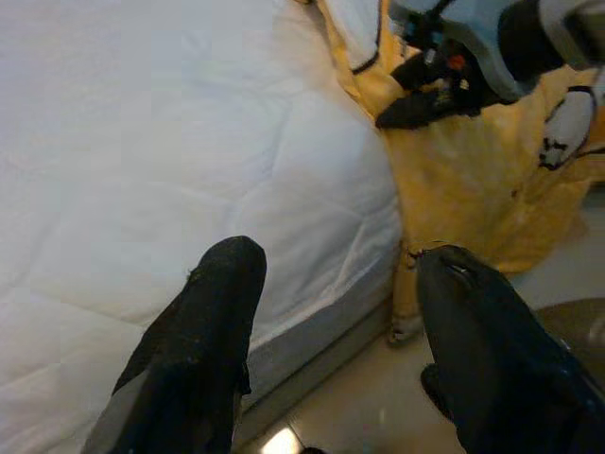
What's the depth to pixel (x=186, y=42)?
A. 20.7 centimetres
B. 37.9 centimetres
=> B. 37.9 centimetres
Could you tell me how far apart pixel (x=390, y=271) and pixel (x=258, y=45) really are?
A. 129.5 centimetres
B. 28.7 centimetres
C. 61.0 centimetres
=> B. 28.7 centimetres
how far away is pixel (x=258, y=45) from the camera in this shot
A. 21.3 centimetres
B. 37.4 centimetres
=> B. 37.4 centimetres
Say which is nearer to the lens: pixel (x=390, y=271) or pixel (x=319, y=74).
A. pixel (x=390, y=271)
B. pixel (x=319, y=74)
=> B. pixel (x=319, y=74)
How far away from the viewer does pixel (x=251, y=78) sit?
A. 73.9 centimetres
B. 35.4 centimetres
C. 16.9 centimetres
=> B. 35.4 centimetres
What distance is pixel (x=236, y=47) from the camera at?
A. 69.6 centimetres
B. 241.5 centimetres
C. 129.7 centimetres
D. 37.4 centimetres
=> D. 37.4 centimetres
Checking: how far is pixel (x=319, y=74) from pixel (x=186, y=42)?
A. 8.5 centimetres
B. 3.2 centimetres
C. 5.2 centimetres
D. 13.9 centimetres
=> D. 13.9 centimetres
